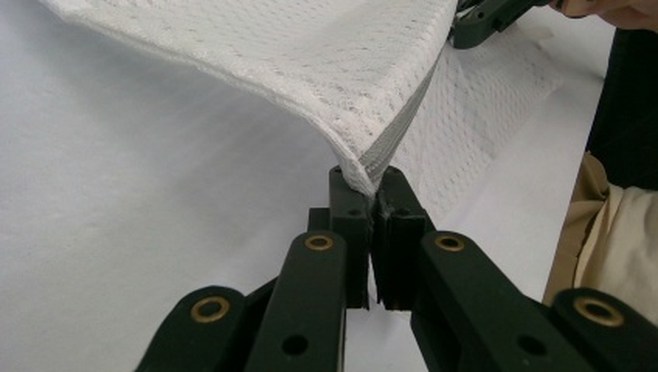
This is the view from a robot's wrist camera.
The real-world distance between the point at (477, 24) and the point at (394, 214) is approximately 13.7 cm.
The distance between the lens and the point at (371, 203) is 9.3 cm.
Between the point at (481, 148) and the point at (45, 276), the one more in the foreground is the point at (45, 276).
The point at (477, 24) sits 16.8 cm from the camera.
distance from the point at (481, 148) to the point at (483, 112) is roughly 2.7 cm
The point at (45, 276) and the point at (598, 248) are 32.4 cm apart.
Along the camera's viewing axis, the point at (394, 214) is 8.1 cm out.
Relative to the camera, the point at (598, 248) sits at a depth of 25.0 cm.
